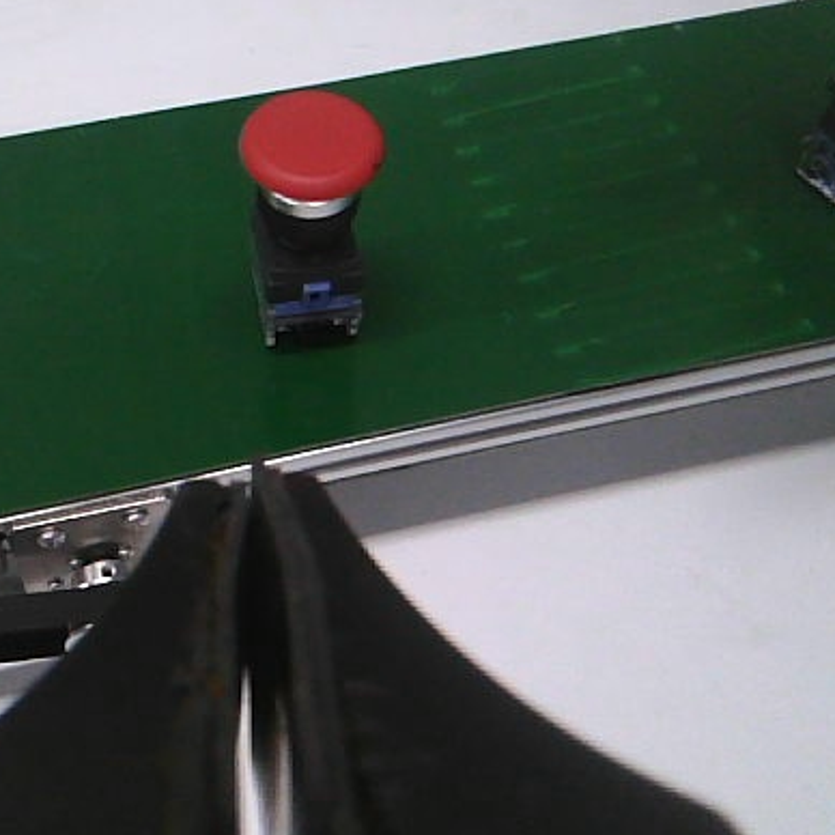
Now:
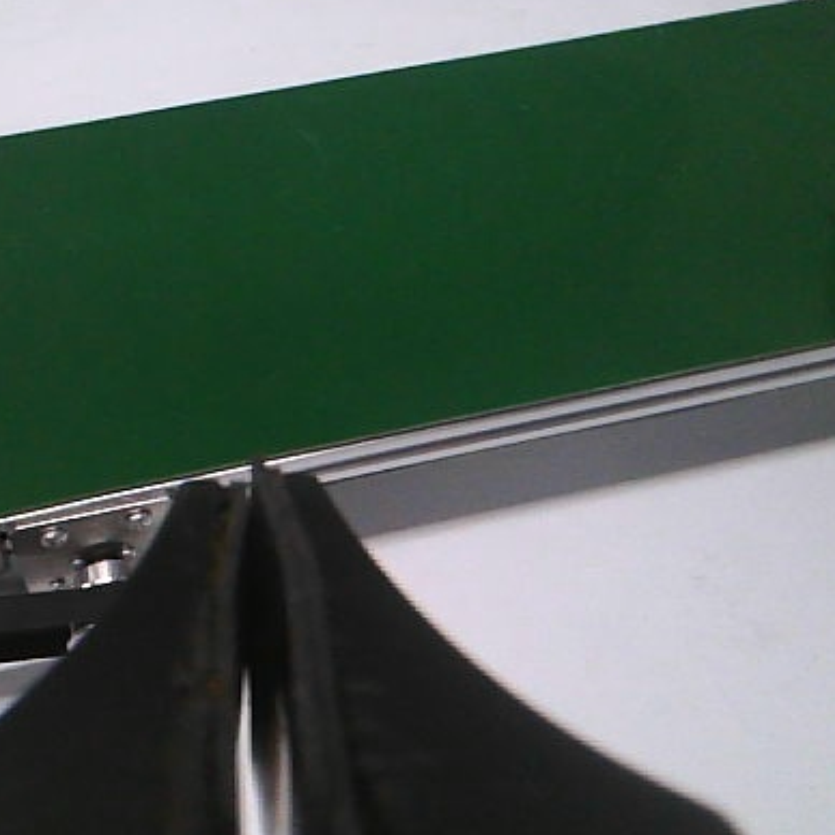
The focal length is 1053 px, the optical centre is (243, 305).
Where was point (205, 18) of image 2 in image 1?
[203, 19]
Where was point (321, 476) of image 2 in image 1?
[320, 476]
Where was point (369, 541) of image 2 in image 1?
[367, 540]
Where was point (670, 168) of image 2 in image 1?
[667, 169]
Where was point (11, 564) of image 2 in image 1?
[9, 565]
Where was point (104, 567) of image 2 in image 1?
[101, 567]
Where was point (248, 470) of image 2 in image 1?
[247, 469]
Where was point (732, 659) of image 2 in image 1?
[729, 659]
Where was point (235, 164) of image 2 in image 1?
[233, 165]
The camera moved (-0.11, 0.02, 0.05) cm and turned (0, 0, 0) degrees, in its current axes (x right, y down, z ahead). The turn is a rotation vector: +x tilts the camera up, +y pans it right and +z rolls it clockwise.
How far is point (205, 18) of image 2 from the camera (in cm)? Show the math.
Match in image 1: (203, 19)
Lens distortion: small
Corrected for the turn = (203, 19) rotated by (0, 0, 0) degrees = (203, 19)
Disparity in x = 203 - 205 = -2 px, too small to triangulate
Depth ~ 52.4 cm
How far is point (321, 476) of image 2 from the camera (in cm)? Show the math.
Match in image 1: (320, 476)
Lens distortion: small
Corrected for the turn = (320, 476) rotated by (0, 0, 0) degrees = (320, 476)
Disparity in x = 320 - 321 = -1 px, too small to triangulate
Depth ~ 31.8 cm
